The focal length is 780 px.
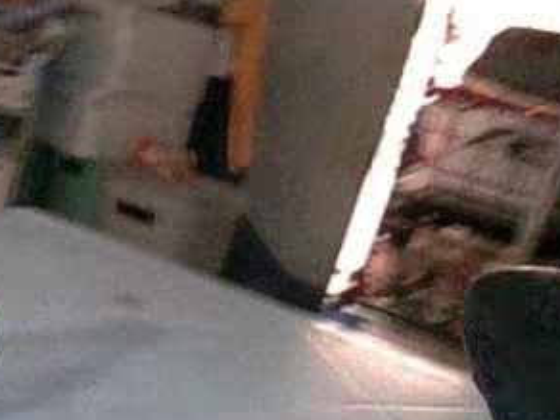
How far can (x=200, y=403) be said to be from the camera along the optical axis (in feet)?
1.42

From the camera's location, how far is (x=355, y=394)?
0.54 metres

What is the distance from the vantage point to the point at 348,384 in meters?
0.55

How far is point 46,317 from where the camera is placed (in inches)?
19.04

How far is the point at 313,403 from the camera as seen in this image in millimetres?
491

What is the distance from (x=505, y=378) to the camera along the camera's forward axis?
0.10 m

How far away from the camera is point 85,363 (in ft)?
1.42
